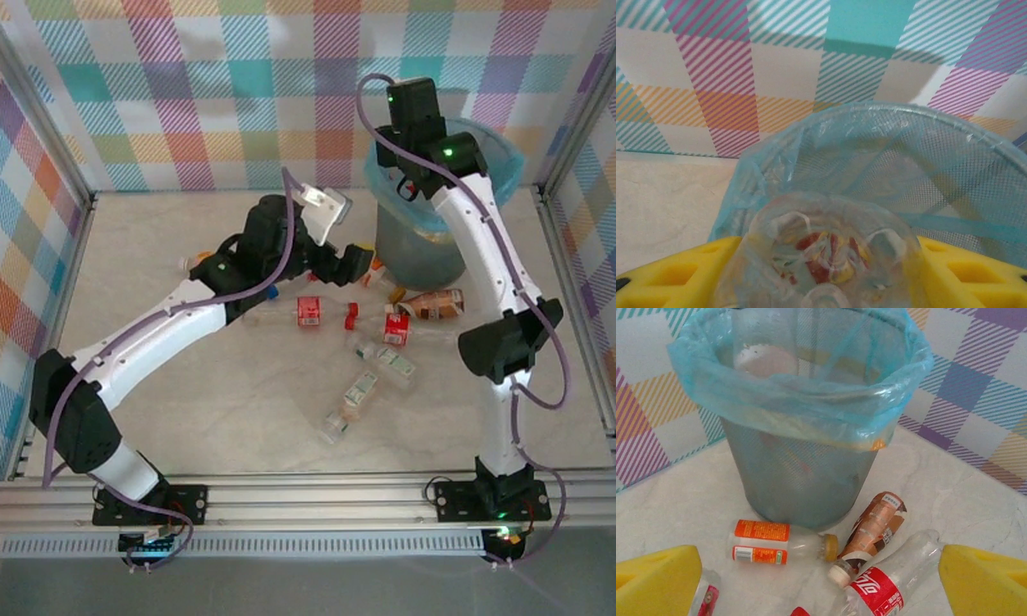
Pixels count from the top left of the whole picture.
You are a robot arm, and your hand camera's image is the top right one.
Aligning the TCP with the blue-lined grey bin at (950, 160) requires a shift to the right.
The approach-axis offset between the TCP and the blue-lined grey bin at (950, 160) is 0.155 meters.
